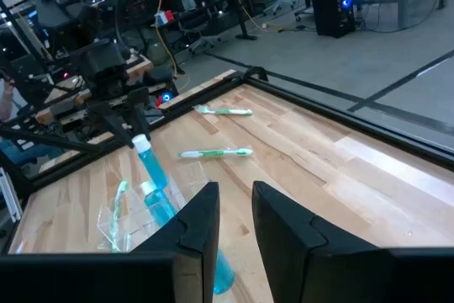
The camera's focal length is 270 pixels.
Query: Lateral offset, tool tip to the white cap @ 140,141 (inches)? Use a full sentence.
Result: I need to move sideways to line up with the white cap @ 140,141, and the move is 4.6 inches left.
Query: which way to nudge the arm for the toothbrush @ 241,151, left or right
Use a full sentence.
Result: To line up with the toothbrush @ 241,151, the gripper must shift right.
Query: Tell me how far into the scene the toothbrush @ 241,151 sits, measured from the camera. Answer in inches. Use a full sentence.
Result: The distance between the lens and the toothbrush @ 241,151 is 21.8 inches.
Query: What's the z-distance of the white cap @ 140,141 from the camera (inches)? Use a full sentence.
Result: The range from the camera to the white cap @ 140,141 is 15.3 inches.
